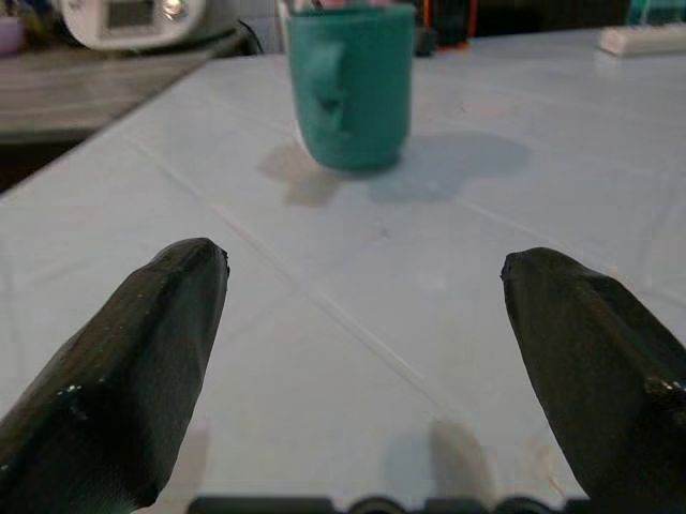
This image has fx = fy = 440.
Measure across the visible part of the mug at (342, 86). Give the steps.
Physical size ~ 7.3 cm
Endpoints: (292, 86), (411, 86)
Size in pixels = 411 - 292 = 119 px
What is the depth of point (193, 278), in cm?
8.1
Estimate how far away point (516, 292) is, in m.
0.10
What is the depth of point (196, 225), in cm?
25.7
